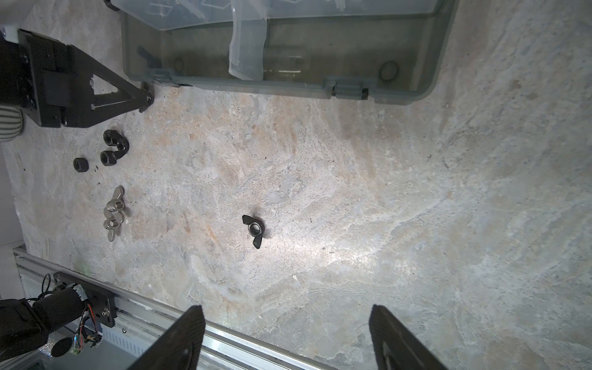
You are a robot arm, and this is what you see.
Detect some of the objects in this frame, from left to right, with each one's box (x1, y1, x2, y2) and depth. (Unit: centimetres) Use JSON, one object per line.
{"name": "black nut", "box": [73, 158, 89, 172], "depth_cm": 35.8}
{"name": "black nut", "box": [100, 150, 117, 166], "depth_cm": 32.5}
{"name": "clear plastic organizer box", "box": [111, 0, 458, 99], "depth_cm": 21.2}

